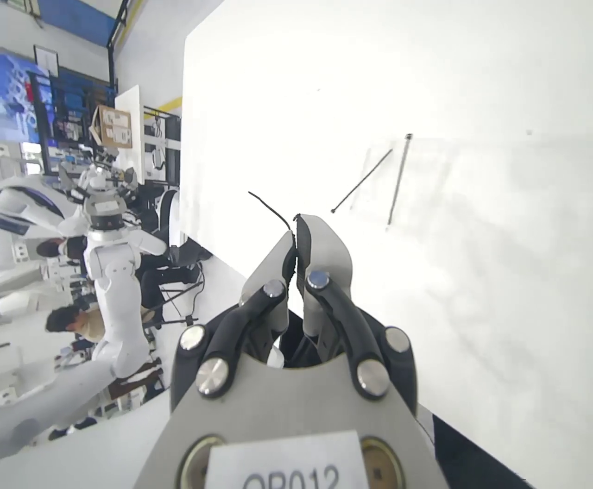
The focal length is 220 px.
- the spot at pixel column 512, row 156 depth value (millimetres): 179
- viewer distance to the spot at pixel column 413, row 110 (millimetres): 227
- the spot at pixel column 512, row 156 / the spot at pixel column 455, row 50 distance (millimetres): 115
